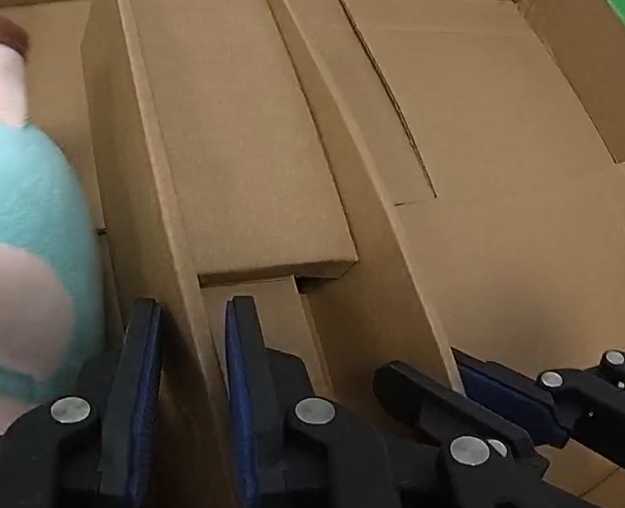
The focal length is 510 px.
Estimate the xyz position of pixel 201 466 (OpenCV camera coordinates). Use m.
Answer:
(-0.023, 0.049, 0.108)

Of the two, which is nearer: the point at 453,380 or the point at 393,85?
the point at 453,380

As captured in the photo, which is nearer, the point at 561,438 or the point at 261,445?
the point at 261,445

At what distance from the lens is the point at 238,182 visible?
0.154 metres

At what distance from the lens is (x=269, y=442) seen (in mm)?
75

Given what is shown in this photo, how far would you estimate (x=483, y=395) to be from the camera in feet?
0.466

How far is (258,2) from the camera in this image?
0.625 feet

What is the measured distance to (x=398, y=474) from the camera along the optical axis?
0.074m

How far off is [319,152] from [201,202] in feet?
0.162

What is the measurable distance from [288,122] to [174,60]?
4.5 cm

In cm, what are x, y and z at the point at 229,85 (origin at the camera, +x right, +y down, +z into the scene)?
(-2.7, -5.8, 16.6)

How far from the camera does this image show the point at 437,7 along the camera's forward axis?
29.3 centimetres

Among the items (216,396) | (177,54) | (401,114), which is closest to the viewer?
(216,396)

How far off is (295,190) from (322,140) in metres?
0.023

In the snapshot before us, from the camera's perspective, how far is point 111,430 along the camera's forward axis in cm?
7.2

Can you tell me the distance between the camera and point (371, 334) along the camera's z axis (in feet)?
0.531

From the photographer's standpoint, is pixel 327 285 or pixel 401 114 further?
pixel 401 114

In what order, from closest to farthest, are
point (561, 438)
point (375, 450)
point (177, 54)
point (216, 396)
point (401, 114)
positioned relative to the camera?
1. point (375, 450)
2. point (216, 396)
3. point (561, 438)
4. point (177, 54)
5. point (401, 114)

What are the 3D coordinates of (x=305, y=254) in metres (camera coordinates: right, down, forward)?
(-0.002, 0.000, 0.158)

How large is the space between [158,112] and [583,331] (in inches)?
8.24

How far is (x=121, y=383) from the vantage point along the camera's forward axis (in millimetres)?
81

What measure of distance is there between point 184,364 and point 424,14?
0.265 metres

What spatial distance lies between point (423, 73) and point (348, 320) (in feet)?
0.518
